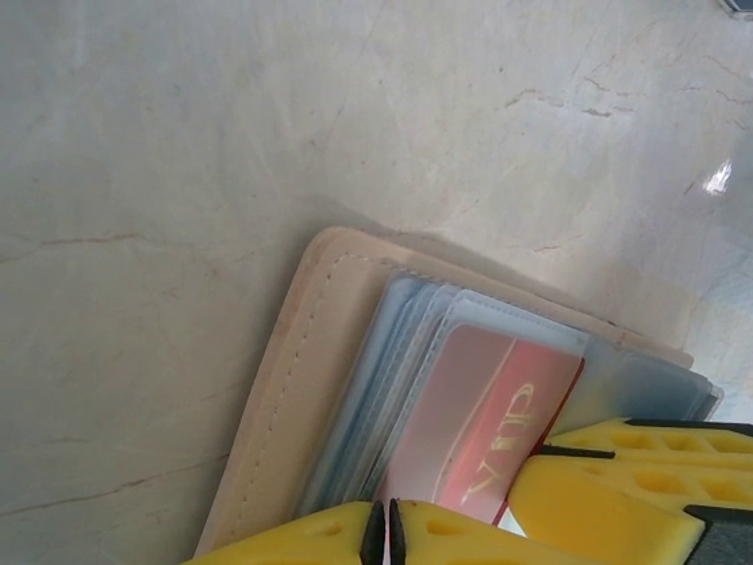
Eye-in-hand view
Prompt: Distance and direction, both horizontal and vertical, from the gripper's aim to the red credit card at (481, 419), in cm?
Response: 2.0cm right and 0.8cm up, then it's aligned.

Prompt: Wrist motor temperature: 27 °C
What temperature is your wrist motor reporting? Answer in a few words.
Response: 27 °C

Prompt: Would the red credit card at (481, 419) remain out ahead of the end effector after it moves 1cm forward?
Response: Yes.

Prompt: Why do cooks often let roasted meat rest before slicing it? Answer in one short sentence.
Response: Resting helps the meat keep more of its juices when it is cut.

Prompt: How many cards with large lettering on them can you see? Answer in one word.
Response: One

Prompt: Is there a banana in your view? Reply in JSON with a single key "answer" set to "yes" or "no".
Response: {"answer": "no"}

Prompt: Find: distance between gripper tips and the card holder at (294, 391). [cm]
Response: 3.2cm in a straight line.

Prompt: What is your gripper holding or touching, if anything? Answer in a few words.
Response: a red card

